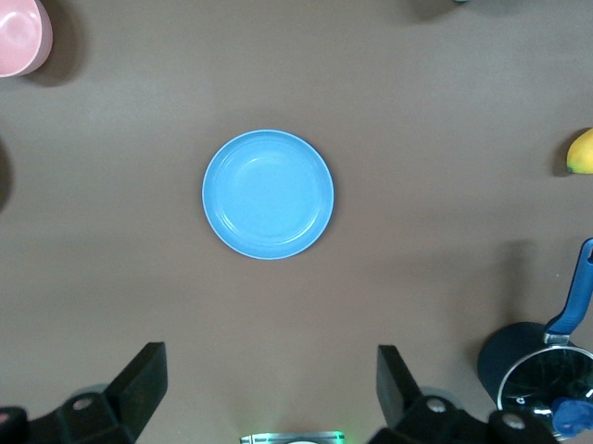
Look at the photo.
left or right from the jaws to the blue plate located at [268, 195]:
left
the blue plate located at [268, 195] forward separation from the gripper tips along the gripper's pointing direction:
40 centimetres
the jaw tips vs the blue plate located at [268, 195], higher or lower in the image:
lower
